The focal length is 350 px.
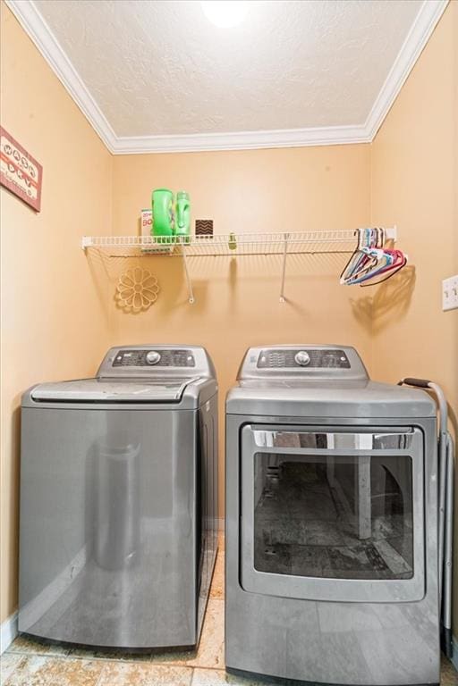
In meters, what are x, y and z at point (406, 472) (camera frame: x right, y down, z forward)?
(0.58, 0.43, 1.13)

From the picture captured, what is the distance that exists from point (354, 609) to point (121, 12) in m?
2.43

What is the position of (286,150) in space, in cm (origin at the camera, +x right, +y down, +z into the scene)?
(37, -125, 226)

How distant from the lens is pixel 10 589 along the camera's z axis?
1.34m

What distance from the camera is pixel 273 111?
204cm

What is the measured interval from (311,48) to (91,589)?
246 centimetres

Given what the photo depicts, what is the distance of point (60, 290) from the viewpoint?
173 cm

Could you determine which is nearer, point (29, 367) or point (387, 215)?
point (29, 367)

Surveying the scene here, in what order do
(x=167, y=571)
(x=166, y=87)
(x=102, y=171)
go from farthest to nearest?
(x=102, y=171), (x=166, y=87), (x=167, y=571)

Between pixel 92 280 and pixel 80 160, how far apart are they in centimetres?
66

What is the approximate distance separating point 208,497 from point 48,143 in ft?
5.93

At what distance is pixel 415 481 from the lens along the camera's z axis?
113 centimetres

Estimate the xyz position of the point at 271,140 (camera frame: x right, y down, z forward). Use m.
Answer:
(0.27, -1.30, 2.24)

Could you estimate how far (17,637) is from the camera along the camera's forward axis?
134cm

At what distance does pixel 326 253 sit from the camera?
220 centimetres

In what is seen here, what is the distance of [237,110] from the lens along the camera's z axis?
2023 millimetres

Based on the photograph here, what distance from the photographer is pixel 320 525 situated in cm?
116

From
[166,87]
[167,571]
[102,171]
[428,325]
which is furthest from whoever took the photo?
[102,171]

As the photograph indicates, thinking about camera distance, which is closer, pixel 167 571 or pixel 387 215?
pixel 167 571

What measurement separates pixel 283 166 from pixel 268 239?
50 centimetres

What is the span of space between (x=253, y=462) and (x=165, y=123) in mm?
2076

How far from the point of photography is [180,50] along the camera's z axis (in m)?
1.63

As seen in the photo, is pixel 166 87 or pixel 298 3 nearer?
pixel 298 3
